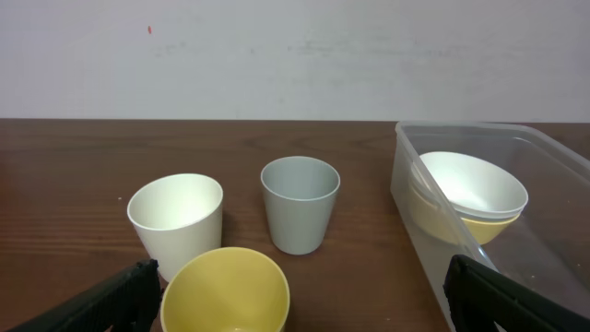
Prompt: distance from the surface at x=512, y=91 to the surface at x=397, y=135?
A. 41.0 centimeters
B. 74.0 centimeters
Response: A

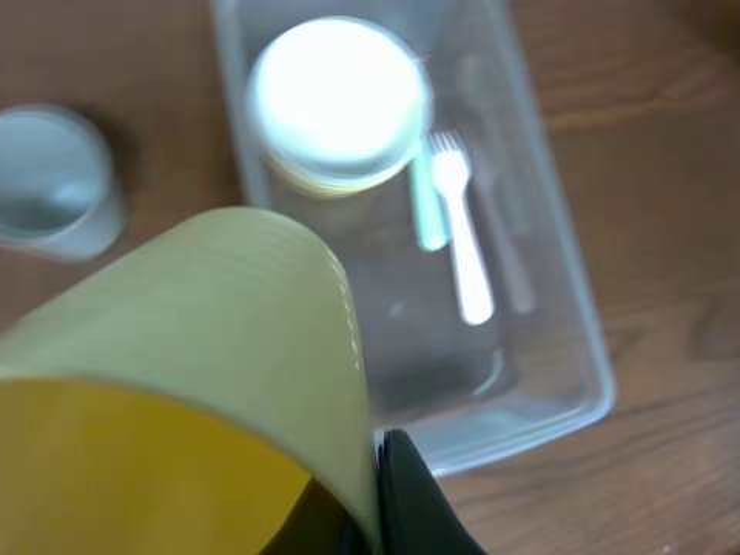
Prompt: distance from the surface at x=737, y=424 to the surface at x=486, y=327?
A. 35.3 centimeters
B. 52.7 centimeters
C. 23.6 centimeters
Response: C

